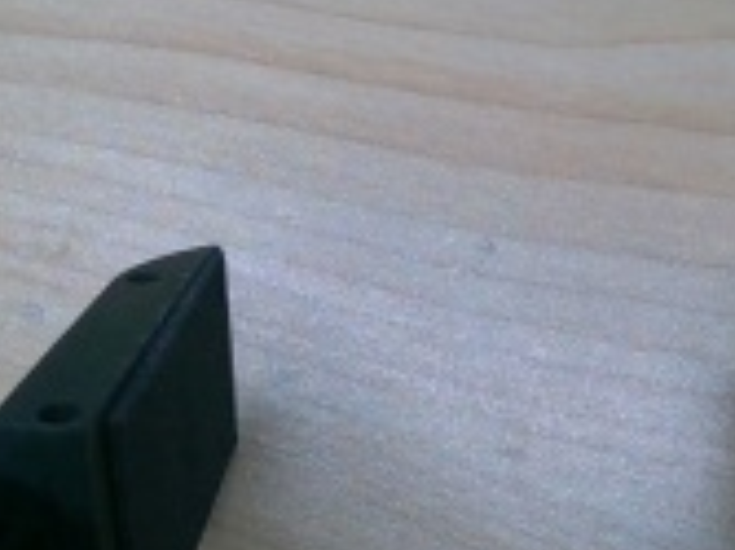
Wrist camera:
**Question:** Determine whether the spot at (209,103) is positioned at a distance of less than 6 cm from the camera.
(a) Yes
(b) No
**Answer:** b

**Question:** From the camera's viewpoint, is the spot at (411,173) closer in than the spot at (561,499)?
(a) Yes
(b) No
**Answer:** b

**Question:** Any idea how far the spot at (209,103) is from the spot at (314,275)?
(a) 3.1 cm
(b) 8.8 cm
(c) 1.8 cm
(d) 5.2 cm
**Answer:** a

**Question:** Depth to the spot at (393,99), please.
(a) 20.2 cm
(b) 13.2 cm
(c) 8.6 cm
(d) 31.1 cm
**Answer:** b

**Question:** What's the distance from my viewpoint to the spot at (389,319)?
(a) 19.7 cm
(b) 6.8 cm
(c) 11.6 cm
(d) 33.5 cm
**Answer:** c

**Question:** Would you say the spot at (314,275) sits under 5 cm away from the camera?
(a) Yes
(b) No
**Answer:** b

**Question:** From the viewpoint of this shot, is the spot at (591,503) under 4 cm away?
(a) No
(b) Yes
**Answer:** a

